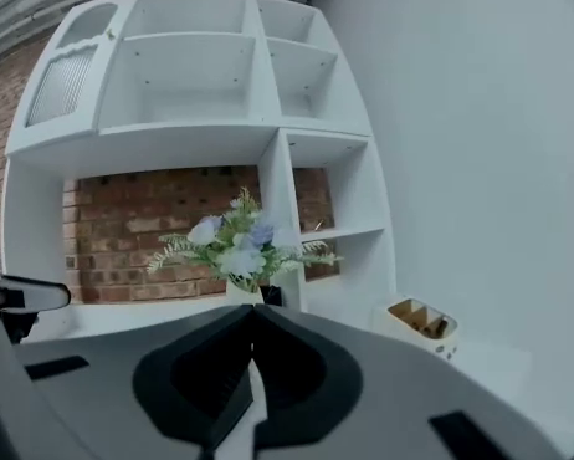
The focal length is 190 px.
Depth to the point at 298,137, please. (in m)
0.421 m

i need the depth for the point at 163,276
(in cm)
53.7 cm

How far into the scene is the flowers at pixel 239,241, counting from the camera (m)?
0.256 m

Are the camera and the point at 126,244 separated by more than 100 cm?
No

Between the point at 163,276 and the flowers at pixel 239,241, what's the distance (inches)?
18.3 in

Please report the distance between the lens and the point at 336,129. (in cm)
44.5 cm

